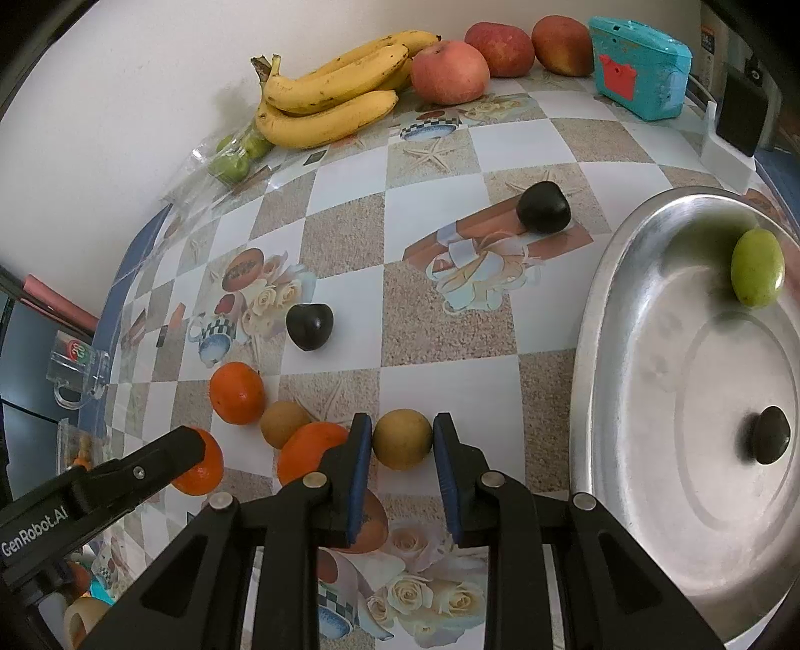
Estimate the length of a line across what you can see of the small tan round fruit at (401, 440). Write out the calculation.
True span ≈ 2.5 cm
Opposite edges: (401, 470), (403, 408)
Span in pixels = √((403 − 401)² + (470 − 408)²) = 62 px
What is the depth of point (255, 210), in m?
0.255
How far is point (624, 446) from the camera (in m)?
0.097
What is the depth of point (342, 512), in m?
0.068
